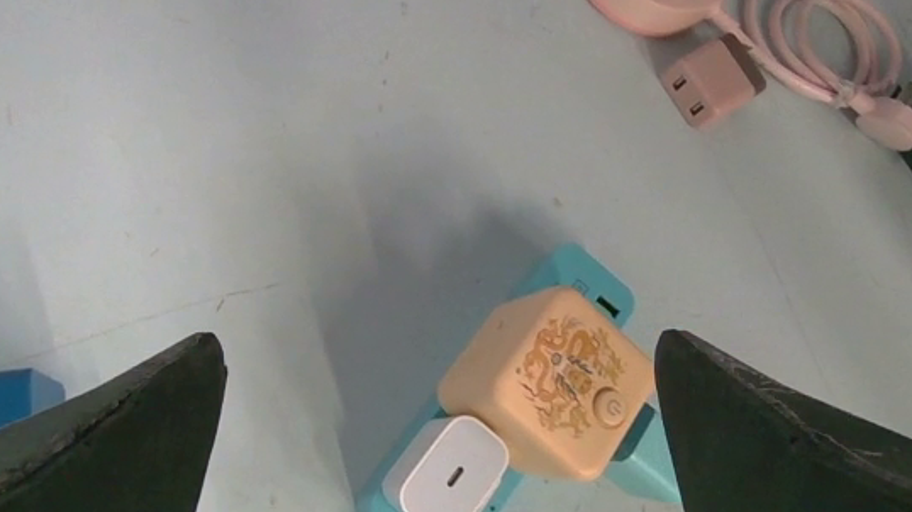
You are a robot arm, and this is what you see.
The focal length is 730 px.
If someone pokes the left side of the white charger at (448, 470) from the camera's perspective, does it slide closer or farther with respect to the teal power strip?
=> Closer.
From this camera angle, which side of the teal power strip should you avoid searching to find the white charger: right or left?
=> Right.
